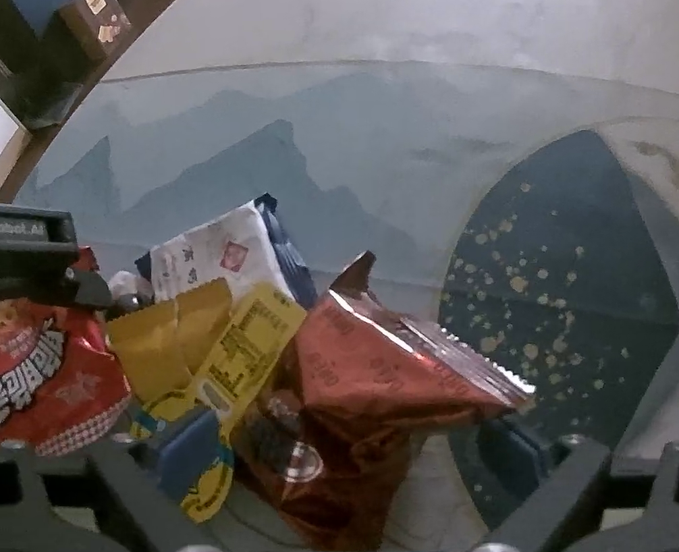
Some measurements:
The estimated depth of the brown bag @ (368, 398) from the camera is 12.9 cm.
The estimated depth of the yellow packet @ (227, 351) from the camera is 17.6 cm.
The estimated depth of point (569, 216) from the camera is 20.4 cm.
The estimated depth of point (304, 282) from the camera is 20.9 cm.
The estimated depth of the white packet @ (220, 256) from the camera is 21.3 cm.
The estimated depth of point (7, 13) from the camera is 145.1 cm.
